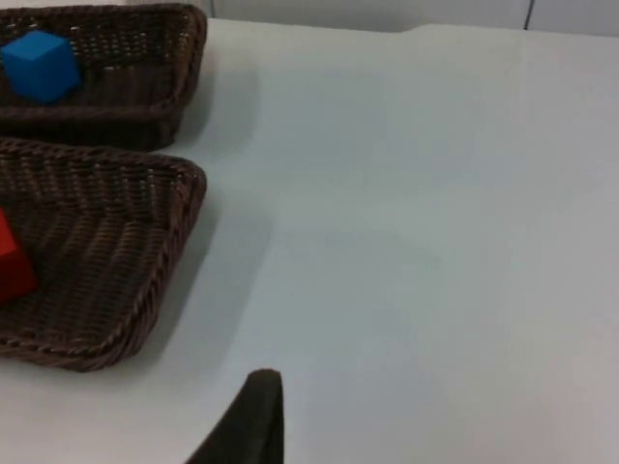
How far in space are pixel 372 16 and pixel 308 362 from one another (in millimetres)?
489

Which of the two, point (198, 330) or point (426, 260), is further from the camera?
point (426, 260)

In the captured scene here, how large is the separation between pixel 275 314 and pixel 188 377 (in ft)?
0.266

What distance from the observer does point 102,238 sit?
504mm

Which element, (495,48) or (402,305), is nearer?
(402,305)

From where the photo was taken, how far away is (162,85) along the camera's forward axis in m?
0.637

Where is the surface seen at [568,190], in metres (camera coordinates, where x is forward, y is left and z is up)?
(0.534, -0.234, 0.052)

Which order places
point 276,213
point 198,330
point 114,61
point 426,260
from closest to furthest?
point 198,330 < point 426,260 < point 276,213 < point 114,61

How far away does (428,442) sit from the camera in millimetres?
394

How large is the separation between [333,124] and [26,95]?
322 mm

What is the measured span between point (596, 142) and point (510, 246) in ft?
0.547

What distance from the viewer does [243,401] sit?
0.325ft

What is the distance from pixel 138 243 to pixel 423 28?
1.448 feet

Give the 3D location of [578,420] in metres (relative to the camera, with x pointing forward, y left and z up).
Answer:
(0.399, -0.181, -0.115)

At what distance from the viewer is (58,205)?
0.526 metres

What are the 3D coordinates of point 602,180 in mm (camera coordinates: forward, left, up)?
(540, -267, 62)

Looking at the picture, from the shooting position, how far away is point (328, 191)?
1.795 ft

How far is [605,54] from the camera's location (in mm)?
666

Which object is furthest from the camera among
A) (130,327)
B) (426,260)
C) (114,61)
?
(114,61)

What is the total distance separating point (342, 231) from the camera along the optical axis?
515 mm

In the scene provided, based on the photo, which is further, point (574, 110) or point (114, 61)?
point (114, 61)

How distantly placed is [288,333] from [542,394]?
18.5cm

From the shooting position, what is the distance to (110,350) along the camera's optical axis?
38.0cm
